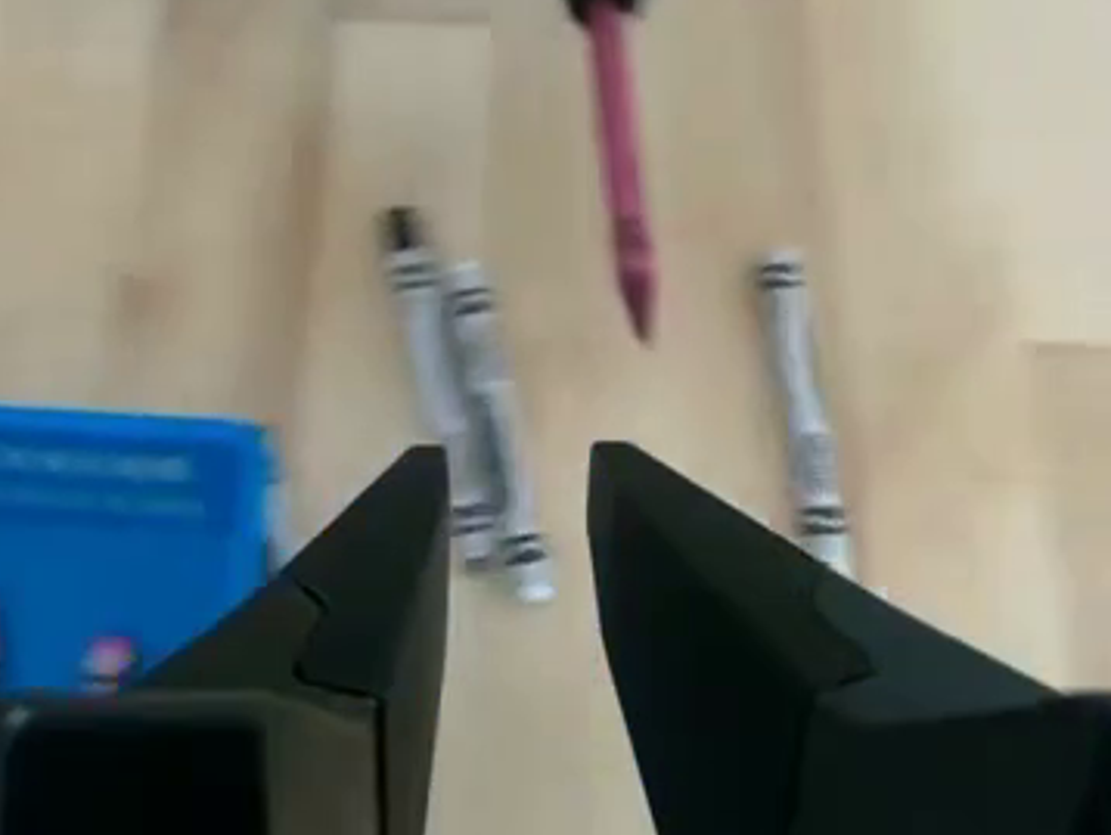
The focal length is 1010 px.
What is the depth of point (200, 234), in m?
0.259
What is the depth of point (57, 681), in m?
0.220
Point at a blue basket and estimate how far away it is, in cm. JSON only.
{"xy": [79, 516], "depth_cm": 22.7}
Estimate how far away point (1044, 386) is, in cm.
24.9
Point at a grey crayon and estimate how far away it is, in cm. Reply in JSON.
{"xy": [473, 299], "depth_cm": 24.9}
